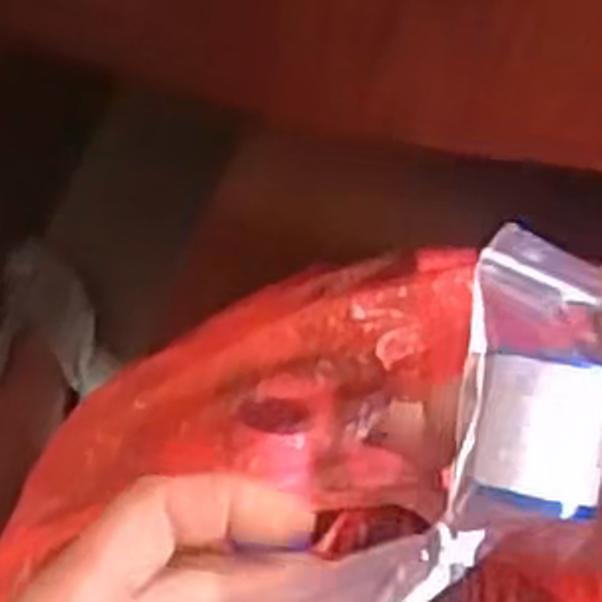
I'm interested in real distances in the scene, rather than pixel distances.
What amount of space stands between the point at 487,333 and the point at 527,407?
0.02m

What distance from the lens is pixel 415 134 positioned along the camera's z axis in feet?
1.85

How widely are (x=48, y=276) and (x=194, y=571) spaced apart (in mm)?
725

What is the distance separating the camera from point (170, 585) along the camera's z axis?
13.94 inches

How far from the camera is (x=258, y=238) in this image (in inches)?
25.96

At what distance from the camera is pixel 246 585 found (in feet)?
1.17

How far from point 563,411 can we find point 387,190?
330 mm

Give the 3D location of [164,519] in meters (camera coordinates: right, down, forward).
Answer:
(-0.036, 0.057, 0.346)

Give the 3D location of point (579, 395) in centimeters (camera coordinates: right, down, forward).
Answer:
(6.5, 2.2, 31.7)

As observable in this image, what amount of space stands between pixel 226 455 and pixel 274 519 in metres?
0.19

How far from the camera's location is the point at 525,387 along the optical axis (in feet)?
1.03

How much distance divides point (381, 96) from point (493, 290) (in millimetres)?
243

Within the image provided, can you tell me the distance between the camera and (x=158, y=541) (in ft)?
1.13

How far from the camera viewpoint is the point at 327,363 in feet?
1.78

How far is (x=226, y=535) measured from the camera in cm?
35.5

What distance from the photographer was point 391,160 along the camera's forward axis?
631 millimetres

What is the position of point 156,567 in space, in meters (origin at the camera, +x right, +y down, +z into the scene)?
(-0.038, 0.070, 0.347)
